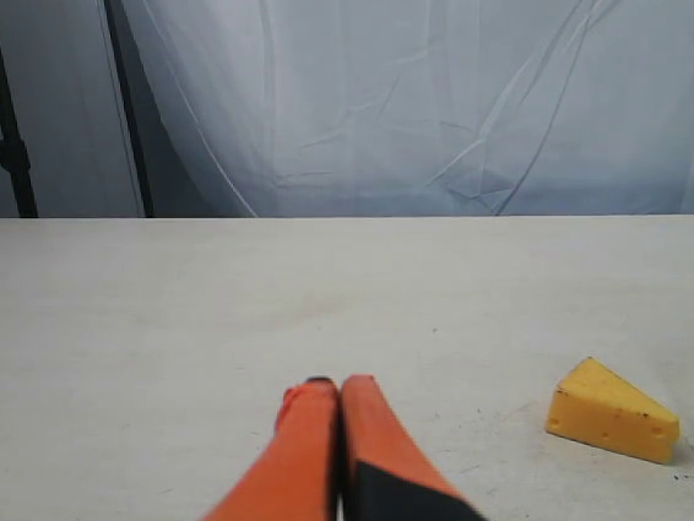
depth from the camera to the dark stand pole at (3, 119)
about 712mm
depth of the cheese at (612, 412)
about 356mm
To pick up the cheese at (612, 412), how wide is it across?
about 44mm
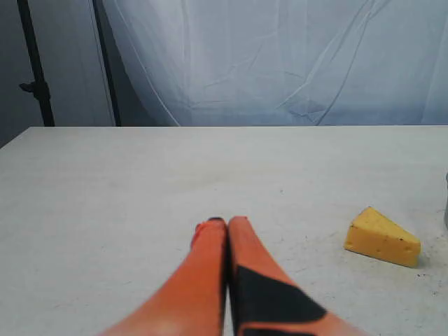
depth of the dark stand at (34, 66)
about 709mm
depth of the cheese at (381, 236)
about 356mm
